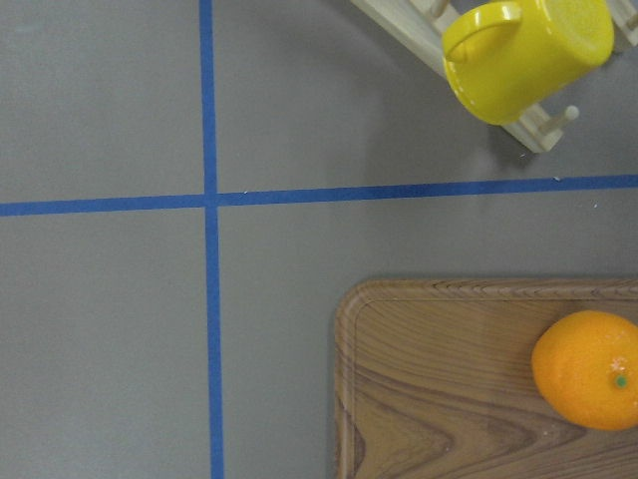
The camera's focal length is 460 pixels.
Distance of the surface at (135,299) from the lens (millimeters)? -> 357 millimetres
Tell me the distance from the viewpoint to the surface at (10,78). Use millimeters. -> 363 millimetres
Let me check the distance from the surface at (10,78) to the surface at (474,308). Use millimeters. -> 399 millimetres
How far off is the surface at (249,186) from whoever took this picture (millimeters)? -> 358 millimetres
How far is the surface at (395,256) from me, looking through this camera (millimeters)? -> 354 millimetres
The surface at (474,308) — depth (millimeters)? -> 338 millimetres
